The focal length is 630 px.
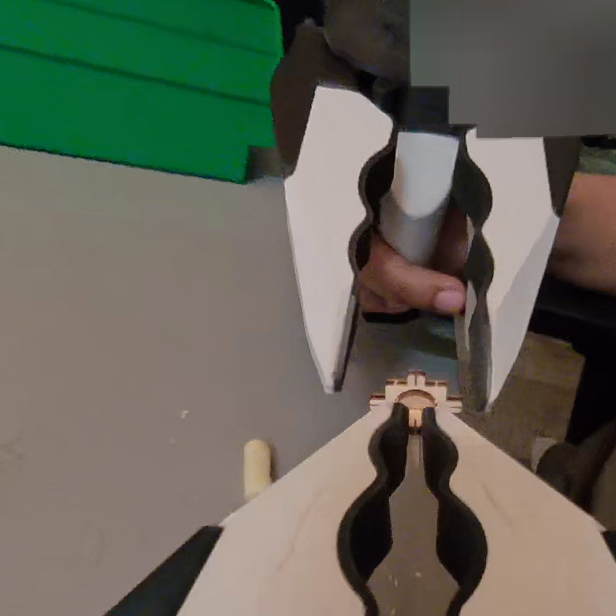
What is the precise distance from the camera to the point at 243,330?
313mm

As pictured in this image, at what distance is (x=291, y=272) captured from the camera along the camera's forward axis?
0.37m

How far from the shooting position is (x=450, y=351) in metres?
0.34

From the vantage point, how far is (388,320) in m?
0.33

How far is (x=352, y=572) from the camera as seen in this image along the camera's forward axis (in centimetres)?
8.2

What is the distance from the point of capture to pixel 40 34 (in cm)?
38.2

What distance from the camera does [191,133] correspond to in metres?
0.42
